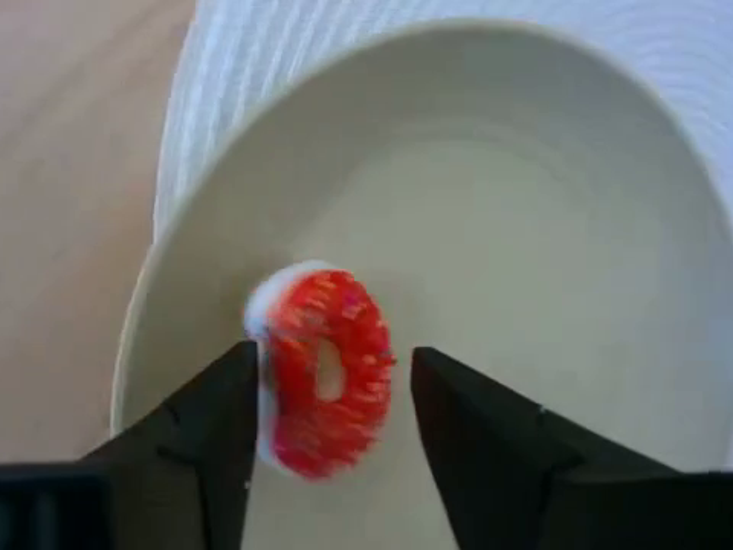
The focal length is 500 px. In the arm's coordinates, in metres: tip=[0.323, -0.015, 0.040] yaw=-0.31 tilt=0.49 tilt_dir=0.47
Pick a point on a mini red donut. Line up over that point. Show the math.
Mini red donut: pixel (312, 306)
Where the gripper would land: (342, 367)
Gap right in the picture ≈ -0.007 m
Gap up in the picture ≈ 0.013 m
Picture right, in the arm's axes = (cos(yaw), sin(yaw)) = (cos(-0.31), sin(-0.31)) = (0.952, -0.305)
Picture up, in the arm's axes = (-sin(yaw), cos(yaw)) = (0.305, 0.952)
Move = gap right × picture right + gap up × picture up = -0.007 × (0.952, -0.305) + 0.013 × (0.305, 0.952) = (-0.003, 0.015) m
New position = tip + move = (0.323, -0.015) + (-0.003, 0.015) = (0.320, 0.000) m
Distance to move = √((-0.003)² + 0.015²) = 0.015 m
Lined up to begin with (within 0.02 m)? 0.015 < 0.02, so yes
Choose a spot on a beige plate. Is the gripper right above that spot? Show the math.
Beige plate: pixel (468, 167)
Where the gripper would land: (342, 367)
Gap right in the picture ≈ 0.052 m
Gap up in the picture ≈ 0.052 m
Picture right, in the arm's axes = (cos(yaw), sin(yaw)) = (cos(-0.31), sin(-0.31)) = (0.952, -0.305)
Picture up, in the arm's axes = (-sin(yaw), cos(yaw)) = (0.305, 0.952)
Move = gap right × picture right + gap up × picture up = 0.052 × (0.952, -0.305) + 0.052 × (0.305, 0.952) = (0.065, 0.034) m
New position = tip + move = (0.323, -0.015) + (0.065, 0.034) = (0.388, 0.019) m
Distance to move = √(0.065² + 0.034²) = 0.073 m
Lined up (within 0.02 m)? 0.073 ≥ 0.02, so no
